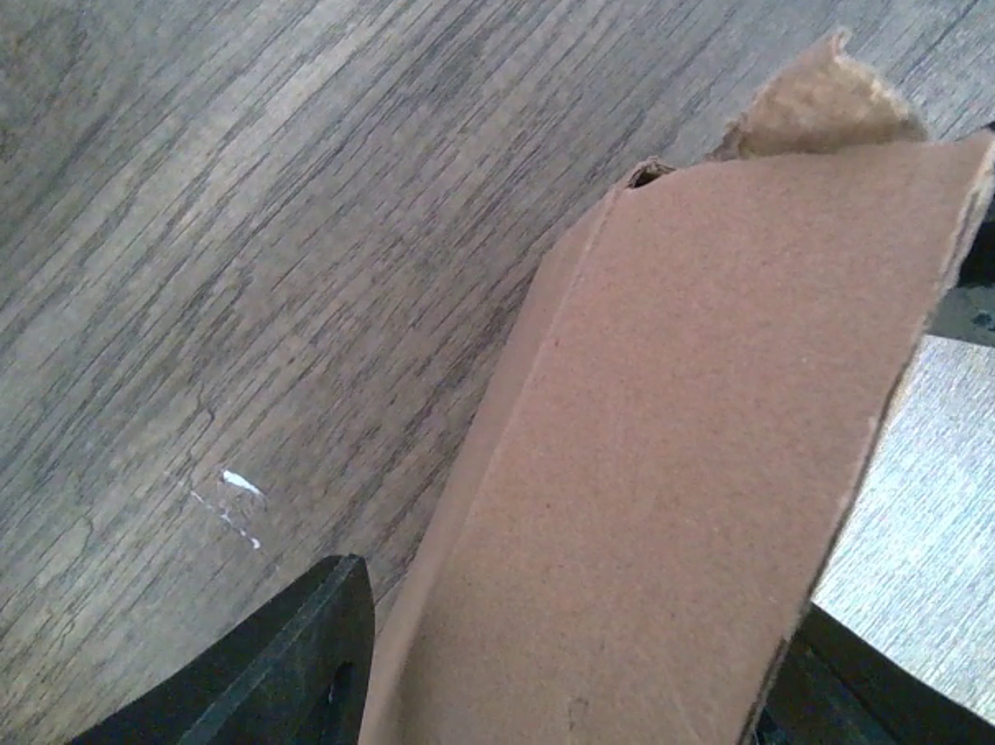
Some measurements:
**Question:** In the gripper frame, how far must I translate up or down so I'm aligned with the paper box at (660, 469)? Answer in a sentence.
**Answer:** In the gripper frame, the vertical correction needed to align with the paper box is 3 cm up.

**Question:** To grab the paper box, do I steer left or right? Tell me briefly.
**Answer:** Measured against the claw, the paper box lies right.

